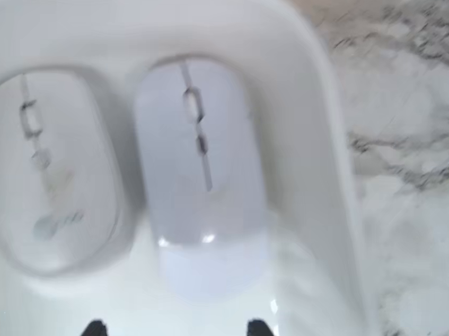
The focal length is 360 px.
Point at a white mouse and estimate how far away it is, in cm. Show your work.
Pixel: (194, 117)
Edges: (145, 185), (261, 168)
Size in the image = √((261 - 145)² + (185 - 168)²) = 117 px
Actual size ≈ 5.7 cm
Depth = focal length · actual size / size in the image = 360 · 5.7 / 117 = 17.5 cm
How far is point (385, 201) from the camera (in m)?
0.21
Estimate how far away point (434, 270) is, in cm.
20.6
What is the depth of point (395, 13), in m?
0.22
